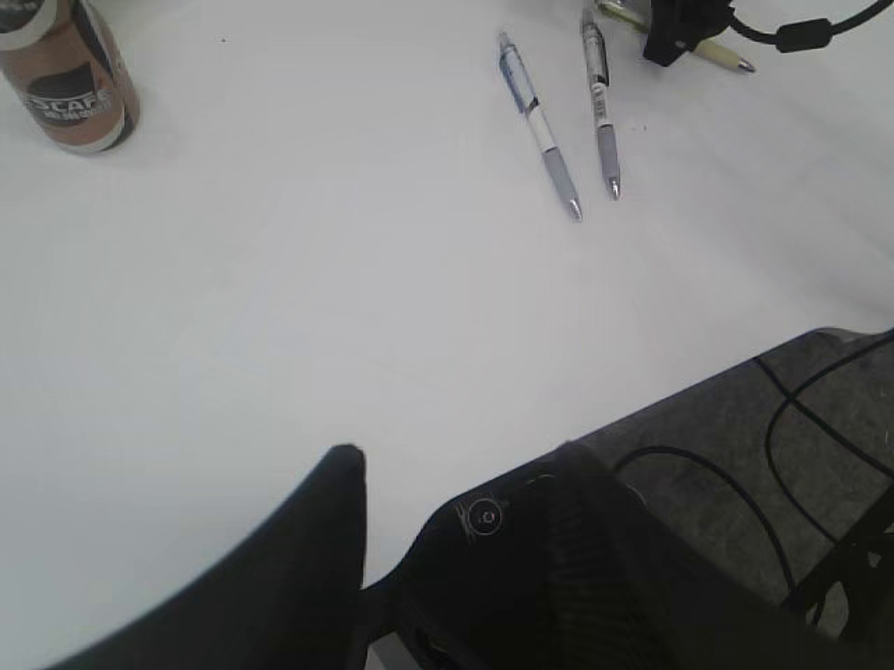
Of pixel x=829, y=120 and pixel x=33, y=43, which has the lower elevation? Pixel x=829, y=120.
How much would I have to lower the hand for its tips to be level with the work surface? About 29.6 cm.
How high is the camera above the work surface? About 41.7 cm.
